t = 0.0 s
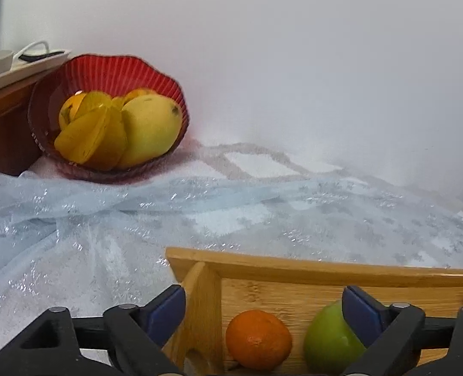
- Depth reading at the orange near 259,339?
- About 0.160 meters.
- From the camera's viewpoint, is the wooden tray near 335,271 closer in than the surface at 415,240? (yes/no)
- Yes.
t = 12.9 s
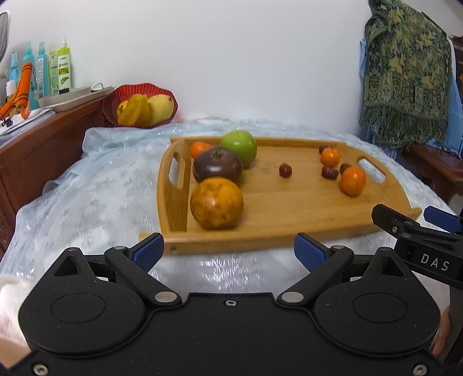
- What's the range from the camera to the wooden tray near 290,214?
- About 0.252 meters.
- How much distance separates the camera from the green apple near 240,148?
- About 0.312 meters.
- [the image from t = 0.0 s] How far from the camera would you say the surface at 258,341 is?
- About 0.160 meters.
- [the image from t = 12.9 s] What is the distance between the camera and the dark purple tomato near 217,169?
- About 0.262 meters.
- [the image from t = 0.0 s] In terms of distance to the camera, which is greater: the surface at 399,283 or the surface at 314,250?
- The surface at 314,250.
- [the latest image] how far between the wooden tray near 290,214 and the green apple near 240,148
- About 0.122 meters.
